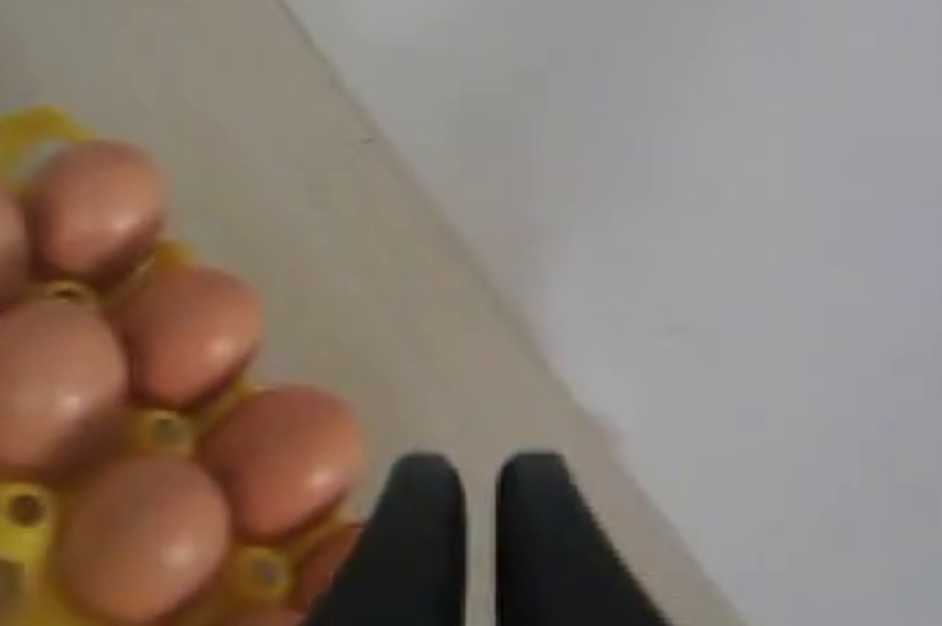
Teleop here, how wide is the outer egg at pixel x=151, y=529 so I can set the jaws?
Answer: It's about 4.0 centimeters across.
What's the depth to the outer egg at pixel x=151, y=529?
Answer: 34.7 centimeters.
